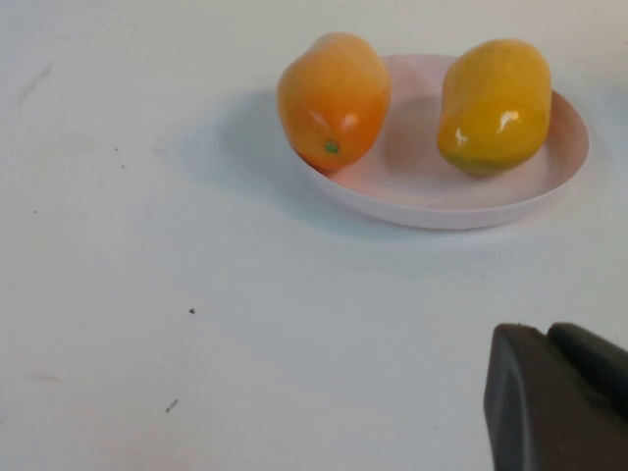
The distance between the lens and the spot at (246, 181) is 0.36 m.
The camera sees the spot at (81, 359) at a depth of 0.26 m.
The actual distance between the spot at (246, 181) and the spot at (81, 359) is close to 0.15 m.
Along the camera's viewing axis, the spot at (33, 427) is 0.24 m out.
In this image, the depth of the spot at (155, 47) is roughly 0.50 m.
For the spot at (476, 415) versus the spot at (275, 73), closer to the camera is the spot at (476, 415).
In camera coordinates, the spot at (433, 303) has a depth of 0.29 m.
